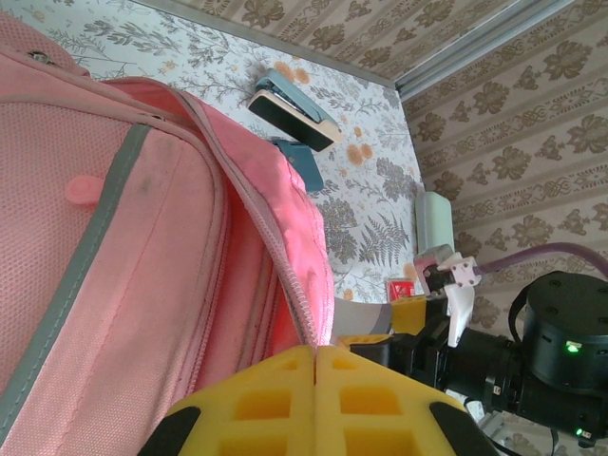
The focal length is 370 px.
**From the camera's point of view, which is nearer: the student bag located at 115,238 or the point at 494,333?**
the student bag located at 115,238

**How long would a straight line from the student bag located at 115,238 to the point at 138,150 be? No need to be exact.**
4 centimetres

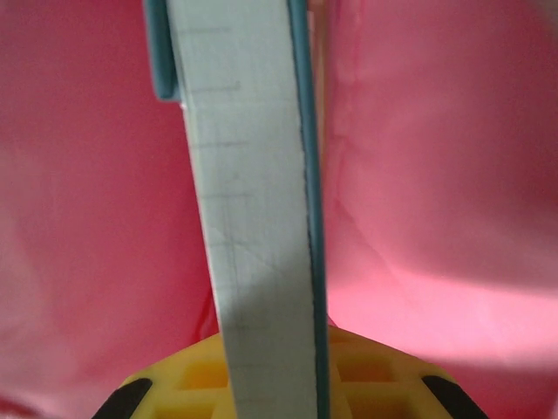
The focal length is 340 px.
**How long would a straight line from the point at 425,382 to the point at 254,386 be? No need to be exact.**
3 centimetres

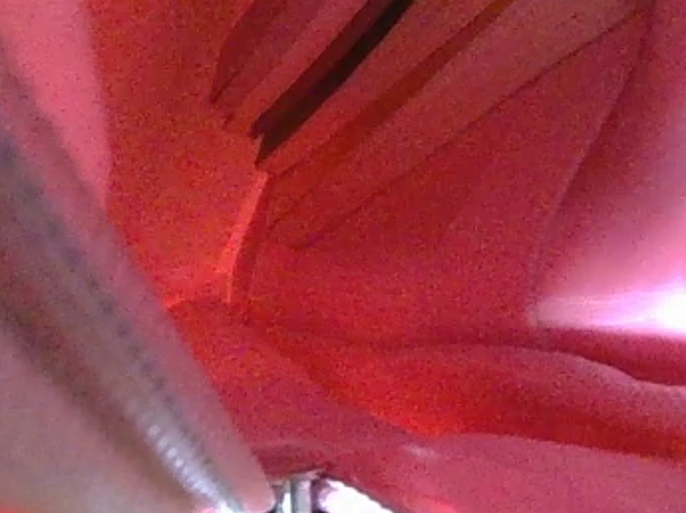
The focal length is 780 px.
**How long would a straight line from the point at 565,315 to the point at 621,297 be? No need to be exact.**
1 centimetre

